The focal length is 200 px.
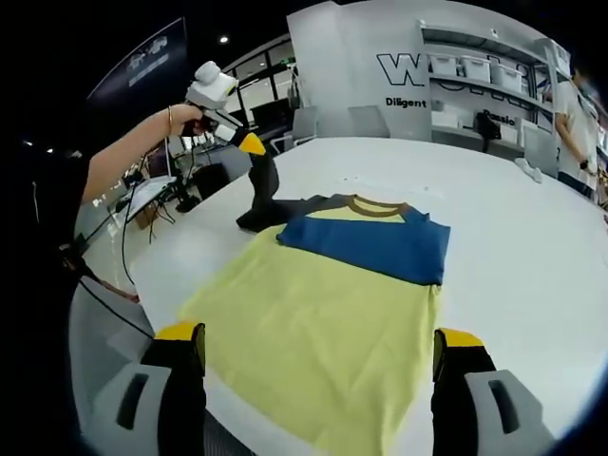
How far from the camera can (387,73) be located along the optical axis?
1.736 m

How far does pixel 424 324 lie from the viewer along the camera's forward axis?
0.650ft

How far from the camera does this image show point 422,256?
0.912ft

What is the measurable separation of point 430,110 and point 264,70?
10.508 ft

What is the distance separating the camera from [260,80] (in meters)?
2.909

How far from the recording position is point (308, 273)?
0.998ft

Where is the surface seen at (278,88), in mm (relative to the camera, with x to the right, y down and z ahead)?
(-670, -2753, 2891)

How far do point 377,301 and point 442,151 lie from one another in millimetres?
794

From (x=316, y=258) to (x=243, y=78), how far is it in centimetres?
458.3

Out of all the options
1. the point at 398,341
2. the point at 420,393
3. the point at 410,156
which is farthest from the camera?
the point at 410,156

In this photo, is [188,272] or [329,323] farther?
[188,272]

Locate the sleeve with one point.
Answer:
[261, 200]

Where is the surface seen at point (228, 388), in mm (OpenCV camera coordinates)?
(-104, 180, 174)

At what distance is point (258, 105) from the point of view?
3125 mm

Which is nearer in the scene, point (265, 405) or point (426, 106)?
point (265, 405)

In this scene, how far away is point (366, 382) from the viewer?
0.541ft

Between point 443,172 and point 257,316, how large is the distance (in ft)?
2.075

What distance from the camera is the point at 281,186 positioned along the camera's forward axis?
600 millimetres
